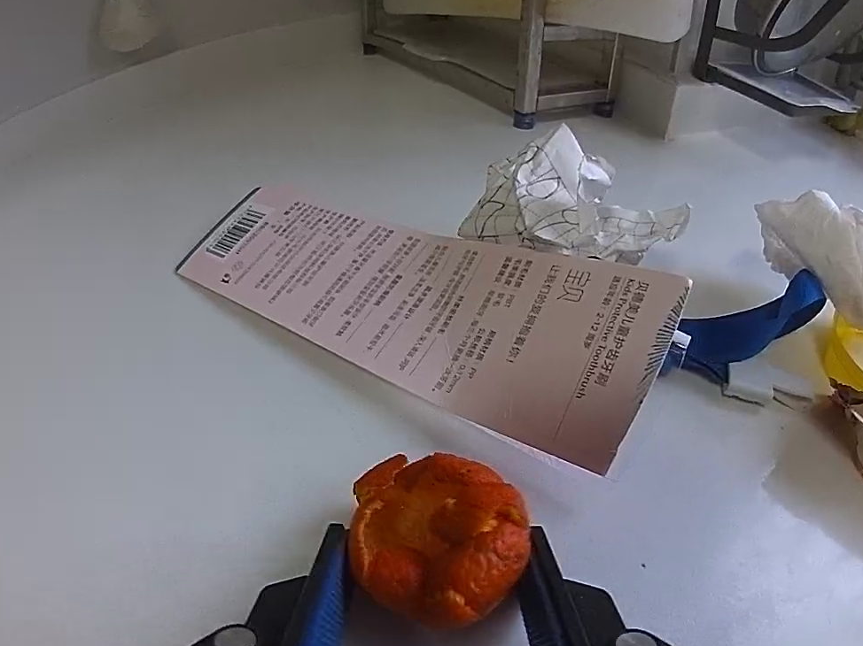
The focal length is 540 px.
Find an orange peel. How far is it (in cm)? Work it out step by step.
Pixel: (440, 539)
Edges: (348, 537), (528, 544)
Apparent size = √((528 - 348)² + (544 - 537)²) = 180 px
Actual size ≈ 3.6 cm
Depth = focal length × actual size / apparent size = 540 × 3.6 / 180 = 10.8 cm
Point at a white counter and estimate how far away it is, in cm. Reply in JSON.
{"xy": [37, 433], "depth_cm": 15.2}
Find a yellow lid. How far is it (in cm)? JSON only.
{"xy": [852, 353], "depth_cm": 15.2}
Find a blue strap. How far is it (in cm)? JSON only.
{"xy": [746, 331], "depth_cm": 15.6}
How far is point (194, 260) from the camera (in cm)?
20.4
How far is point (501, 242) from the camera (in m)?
0.161
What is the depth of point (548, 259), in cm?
14.9
